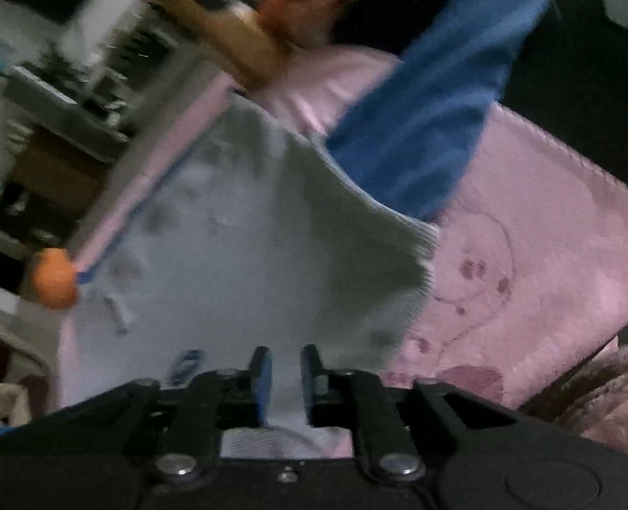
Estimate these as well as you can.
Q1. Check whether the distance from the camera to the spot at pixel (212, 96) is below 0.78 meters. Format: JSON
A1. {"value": true}

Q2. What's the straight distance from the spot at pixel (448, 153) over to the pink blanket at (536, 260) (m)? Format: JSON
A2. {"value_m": 0.096}

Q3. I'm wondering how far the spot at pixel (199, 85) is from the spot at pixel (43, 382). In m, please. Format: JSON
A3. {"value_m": 1.741}

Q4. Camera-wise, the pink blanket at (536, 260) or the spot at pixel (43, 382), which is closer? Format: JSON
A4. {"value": "pink blanket at (536, 260)"}

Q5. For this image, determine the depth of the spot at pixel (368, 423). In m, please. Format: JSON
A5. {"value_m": 0.069}

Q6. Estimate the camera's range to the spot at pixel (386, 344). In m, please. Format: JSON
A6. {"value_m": 0.222}

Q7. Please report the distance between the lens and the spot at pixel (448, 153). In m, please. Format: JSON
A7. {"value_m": 0.244}

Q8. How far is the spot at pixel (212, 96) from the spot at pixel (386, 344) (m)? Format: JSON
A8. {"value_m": 0.509}

